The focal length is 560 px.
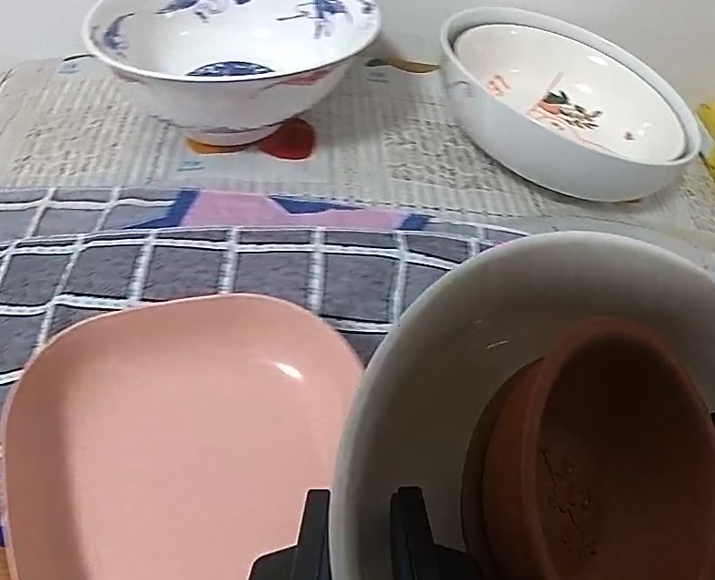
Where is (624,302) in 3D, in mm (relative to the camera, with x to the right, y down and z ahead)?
(63, 2, 123)

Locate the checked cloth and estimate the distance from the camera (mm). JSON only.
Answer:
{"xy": [226, 277], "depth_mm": 264}

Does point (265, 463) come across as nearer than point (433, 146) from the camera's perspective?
Yes

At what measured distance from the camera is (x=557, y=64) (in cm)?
41.8

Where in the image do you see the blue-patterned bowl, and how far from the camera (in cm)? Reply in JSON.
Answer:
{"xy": [232, 45], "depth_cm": 38.0}

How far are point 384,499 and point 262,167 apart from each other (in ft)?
0.882

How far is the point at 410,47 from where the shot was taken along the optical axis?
0.438m

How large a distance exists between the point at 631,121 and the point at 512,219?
6.36 inches

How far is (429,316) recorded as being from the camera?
102mm

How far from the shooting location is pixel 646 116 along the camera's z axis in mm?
384

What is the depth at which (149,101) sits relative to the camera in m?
0.283

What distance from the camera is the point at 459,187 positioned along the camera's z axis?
0.350 m

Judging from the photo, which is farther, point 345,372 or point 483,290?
point 345,372

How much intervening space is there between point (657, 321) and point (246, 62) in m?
0.344

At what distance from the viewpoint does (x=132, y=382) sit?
216 millimetres

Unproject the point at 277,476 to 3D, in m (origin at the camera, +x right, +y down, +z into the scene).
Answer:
(-0.031, 0.071, 0.207)

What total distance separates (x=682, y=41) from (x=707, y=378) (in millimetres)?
451

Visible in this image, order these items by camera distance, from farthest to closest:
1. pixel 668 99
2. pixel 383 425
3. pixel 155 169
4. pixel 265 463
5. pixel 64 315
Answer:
pixel 668 99 > pixel 155 169 > pixel 64 315 > pixel 265 463 > pixel 383 425

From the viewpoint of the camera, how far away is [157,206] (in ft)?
0.964
